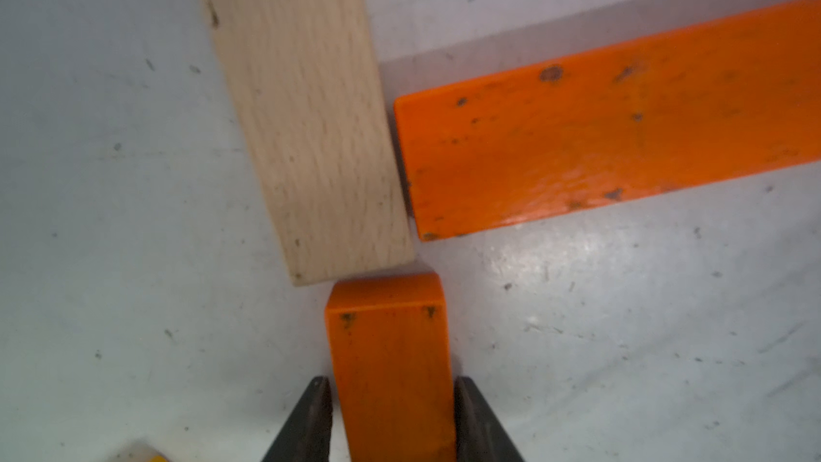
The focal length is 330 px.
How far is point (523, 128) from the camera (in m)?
0.064
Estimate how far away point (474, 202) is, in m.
0.068
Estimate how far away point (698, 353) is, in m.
0.091
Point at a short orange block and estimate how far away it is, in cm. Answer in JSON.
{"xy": [388, 333], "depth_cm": 7.6}
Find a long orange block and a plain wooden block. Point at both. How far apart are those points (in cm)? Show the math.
Long orange block: at (617, 125), depth ≈ 6.3 cm
Plain wooden block: at (306, 106), depth ≈ 6.2 cm
Difference in the image plane ≈ 6.0 cm
Depth difference = 6.3 - 6.2 = 0.1 cm
Straight-line distance = √(difference in the image plane² + depth difference²) = √(6.0² + 0.1²) = 6.0 cm
